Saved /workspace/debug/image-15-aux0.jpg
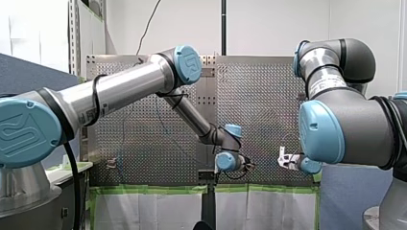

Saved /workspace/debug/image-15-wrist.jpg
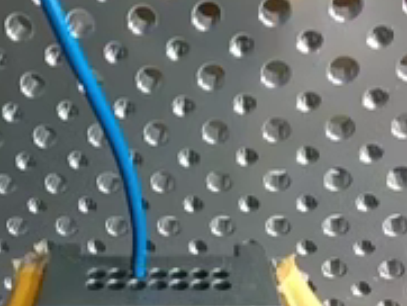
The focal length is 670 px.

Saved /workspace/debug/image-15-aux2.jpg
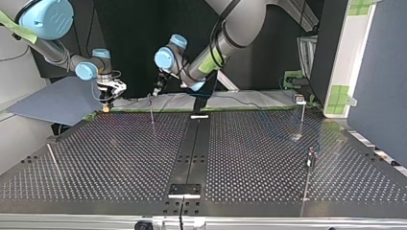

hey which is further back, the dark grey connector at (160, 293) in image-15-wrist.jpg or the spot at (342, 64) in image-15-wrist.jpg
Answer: the spot at (342, 64) in image-15-wrist.jpg
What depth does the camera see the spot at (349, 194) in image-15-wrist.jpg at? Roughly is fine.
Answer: 9 inches
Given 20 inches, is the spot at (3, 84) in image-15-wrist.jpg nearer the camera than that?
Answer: yep
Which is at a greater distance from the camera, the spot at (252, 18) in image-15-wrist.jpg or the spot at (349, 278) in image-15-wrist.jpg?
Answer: the spot at (349, 278) in image-15-wrist.jpg
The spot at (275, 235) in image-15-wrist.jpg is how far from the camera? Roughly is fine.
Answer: 10 inches
